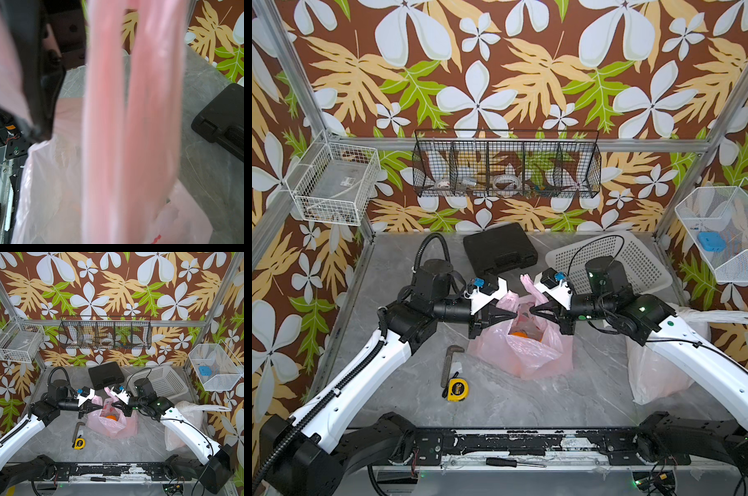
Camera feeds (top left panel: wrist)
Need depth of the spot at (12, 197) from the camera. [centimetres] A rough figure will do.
33

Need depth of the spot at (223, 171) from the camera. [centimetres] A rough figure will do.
37

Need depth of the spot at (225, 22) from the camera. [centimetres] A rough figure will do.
54

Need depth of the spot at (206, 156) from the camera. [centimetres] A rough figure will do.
39

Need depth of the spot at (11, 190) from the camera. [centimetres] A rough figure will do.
33

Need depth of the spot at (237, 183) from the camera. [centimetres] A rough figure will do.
35

